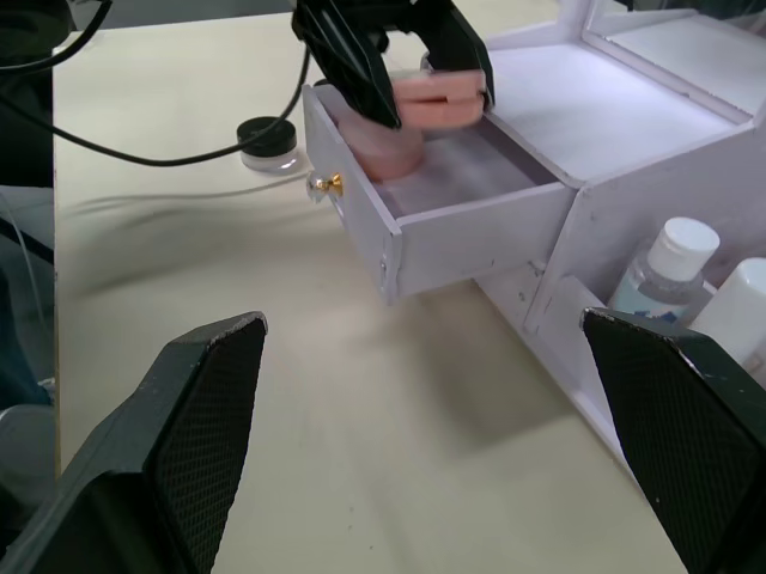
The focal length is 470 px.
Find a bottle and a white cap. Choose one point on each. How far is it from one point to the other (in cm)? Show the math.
Bottle: at (663, 280), depth ≈ 20.9 cm
White cap: at (685, 245), depth ≈ 19.6 cm
Offset in the image plane ≈ 1.5 cm
Depth offset = 20.9 - 19.6 = 1.3 cm
Distance = √(offset in the image plane² + depth offset²) = √(1.5² + 1.3²) = 2.0 cm
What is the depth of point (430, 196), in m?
0.271
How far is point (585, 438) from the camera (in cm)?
25.3
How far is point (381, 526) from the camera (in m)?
0.218
